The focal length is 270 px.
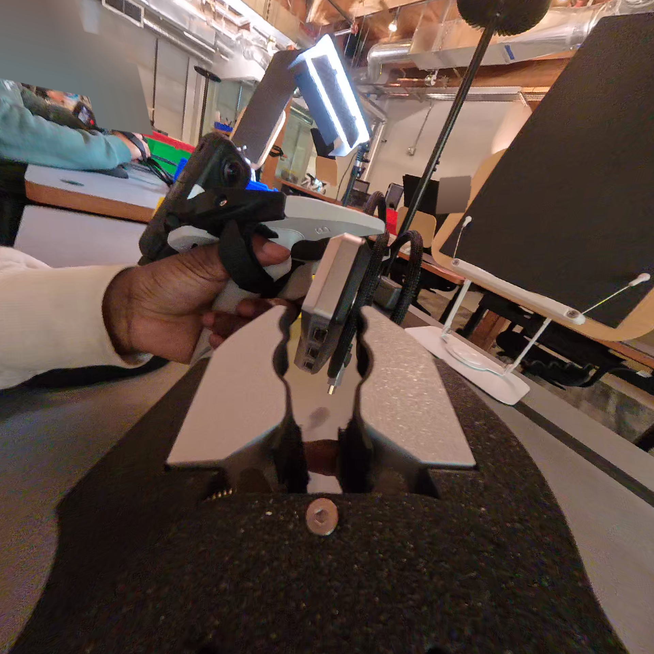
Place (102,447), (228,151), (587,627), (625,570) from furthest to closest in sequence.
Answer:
(625,570)
(228,151)
(102,447)
(587,627)

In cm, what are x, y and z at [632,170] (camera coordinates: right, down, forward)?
(43.4, -22.2, 39.0)

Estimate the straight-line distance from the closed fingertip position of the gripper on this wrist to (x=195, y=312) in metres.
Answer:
0.096

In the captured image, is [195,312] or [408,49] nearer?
[195,312]

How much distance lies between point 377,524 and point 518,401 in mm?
527

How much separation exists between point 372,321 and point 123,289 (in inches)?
6.00

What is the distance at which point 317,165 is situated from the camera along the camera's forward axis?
2864 mm

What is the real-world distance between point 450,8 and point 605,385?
468.3 cm

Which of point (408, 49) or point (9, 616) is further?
point (408, 49)

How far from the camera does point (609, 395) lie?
3070mm

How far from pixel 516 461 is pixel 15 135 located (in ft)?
2.965

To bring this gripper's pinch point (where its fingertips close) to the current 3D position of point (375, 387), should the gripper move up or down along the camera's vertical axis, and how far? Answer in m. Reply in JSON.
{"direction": "down", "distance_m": 0.027}

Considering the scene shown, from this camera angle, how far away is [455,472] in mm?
62

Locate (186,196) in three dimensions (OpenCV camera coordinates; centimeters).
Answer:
(-10.4, -9.7, 20.4)

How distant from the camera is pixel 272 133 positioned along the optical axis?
102.2cm

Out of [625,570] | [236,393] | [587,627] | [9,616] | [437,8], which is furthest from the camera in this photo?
[437,8]

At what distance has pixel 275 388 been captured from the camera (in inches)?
3.21

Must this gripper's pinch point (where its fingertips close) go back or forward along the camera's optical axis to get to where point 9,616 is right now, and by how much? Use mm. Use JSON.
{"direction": "back", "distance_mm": 31}

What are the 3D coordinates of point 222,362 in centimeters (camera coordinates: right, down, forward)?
(-3.5, 1.2, 9.1)

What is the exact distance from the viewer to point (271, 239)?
0.164 meters

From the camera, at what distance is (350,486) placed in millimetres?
213

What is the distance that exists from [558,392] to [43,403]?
11.274 feet

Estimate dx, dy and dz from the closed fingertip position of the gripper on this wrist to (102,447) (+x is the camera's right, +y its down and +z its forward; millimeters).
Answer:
(-147, 88, 37)

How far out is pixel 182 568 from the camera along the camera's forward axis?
0.143 feet

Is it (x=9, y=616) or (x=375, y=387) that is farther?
(x=9, y=616)

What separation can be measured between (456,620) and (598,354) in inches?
71.68

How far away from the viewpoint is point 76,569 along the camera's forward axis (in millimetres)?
46
